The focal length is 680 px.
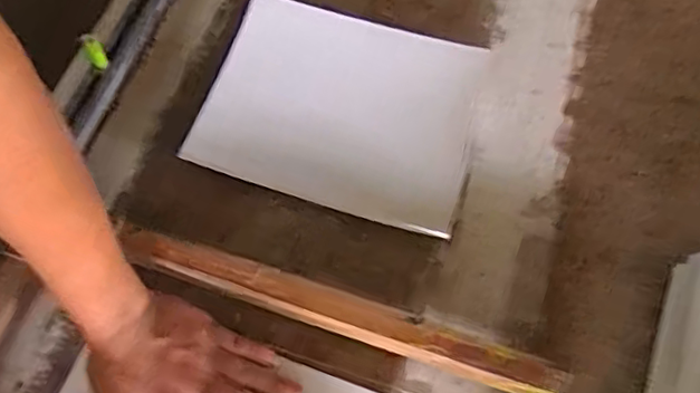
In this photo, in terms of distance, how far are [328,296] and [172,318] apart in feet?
0.436

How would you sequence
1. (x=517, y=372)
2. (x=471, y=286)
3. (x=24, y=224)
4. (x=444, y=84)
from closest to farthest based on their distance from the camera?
1. (x=24, y=224)
2. (x=517, y=372)
3. (x=471, y=286)
4. (x=444, y=84)

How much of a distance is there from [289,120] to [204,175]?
0.110 metres

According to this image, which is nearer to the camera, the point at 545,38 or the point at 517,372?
the point at 517,372

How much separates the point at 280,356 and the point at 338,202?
160 mm

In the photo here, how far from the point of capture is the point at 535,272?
65.5cm

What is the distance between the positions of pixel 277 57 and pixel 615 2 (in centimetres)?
39.9

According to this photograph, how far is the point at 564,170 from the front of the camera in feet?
2.276

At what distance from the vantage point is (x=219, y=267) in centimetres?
57.5

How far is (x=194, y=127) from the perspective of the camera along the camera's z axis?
2.224ft

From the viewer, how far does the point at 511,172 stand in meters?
0.692

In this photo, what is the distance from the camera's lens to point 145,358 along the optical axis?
54.4cm

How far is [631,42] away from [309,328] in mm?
482

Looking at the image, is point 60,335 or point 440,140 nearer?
point 60,335

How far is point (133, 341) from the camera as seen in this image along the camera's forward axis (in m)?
0.544

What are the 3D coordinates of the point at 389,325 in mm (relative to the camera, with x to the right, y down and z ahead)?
(32, 107, 569)

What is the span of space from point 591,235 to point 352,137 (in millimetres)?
252

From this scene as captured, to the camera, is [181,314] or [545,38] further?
[545,38]

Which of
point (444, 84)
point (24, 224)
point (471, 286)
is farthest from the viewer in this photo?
point (444, 84)

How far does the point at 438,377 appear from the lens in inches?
23.66

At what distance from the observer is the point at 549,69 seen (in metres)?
0.743

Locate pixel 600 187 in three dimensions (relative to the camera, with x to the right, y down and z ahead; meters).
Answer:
(0.250, -0.010, 0.695)

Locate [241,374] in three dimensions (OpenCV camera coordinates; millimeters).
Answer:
(-91, 149, 565)
